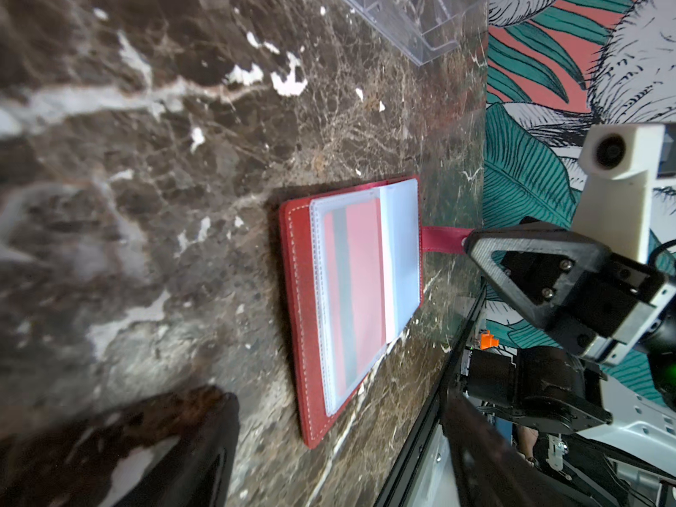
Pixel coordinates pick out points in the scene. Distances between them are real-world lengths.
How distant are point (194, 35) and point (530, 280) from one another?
0.778 ft

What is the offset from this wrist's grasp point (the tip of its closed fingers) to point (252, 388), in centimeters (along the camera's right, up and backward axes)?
(-3.1, 0.2, -1.1)

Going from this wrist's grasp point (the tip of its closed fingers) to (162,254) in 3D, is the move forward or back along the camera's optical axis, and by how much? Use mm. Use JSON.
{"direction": "back", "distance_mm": 18}

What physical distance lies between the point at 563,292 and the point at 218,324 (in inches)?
8.59

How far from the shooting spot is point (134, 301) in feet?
0.239

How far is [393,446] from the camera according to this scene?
0.761 feet

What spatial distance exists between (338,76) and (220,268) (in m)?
0.105

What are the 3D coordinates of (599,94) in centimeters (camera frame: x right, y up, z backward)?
(47.4, 27.0, -50.7)

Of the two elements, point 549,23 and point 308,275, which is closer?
point 308,275

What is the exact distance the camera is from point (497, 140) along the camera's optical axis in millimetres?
606

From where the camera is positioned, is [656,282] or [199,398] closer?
[199,398]

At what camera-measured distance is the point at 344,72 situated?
0.467ft

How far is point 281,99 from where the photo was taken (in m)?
0.109

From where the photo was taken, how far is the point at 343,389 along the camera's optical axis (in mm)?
144

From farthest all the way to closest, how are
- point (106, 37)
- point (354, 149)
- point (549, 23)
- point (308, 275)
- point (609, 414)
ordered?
point (549, 23)
point (609, 414)
point (354, 149)
point (308, 275)
point (106, 37)

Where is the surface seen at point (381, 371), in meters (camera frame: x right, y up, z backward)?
(0.031, -0.078, -0.205)

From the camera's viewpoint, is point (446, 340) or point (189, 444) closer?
point (189, 444)

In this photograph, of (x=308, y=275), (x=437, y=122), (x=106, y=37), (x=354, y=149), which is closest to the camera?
(x=106, y=37)

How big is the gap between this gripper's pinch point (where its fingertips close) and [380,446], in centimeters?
14.4

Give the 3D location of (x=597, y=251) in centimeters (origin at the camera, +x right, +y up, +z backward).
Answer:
(16.7, 0.2, -18.3)

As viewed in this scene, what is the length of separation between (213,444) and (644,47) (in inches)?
30.20

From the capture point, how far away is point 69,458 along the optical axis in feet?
0.212

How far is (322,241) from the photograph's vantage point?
11.9 cm

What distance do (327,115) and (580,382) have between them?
0.405 metres

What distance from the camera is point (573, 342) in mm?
188

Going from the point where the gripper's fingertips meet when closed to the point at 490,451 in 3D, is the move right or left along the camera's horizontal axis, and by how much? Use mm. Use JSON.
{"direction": "right", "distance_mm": 37}

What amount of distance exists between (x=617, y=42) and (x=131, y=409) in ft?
2.539
